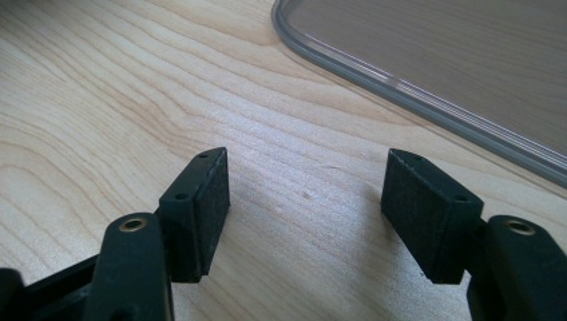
Measured from the camera, pixel (459, 19) is 15.8 centimeters away.
Pixel (352, 181) has a depth from the camera of 11.1 centimeters.
Measured point to point, pixel (352, 181) and the table at (100, 100) are 11.6 centimeters apart.
In the real scene, pixel (329, 174) and pixel (290, 42) are separated by 7.5 centimeters, point to point.
The camera is separated from the table at (100, 100) by 13.0 centimeters.
From the lens, pixel (502, 181) is about 11.2 centimeters away.
The direct distance between pixel (502, 181) and pixel (459, 19) works out to 9.7 centimeters.
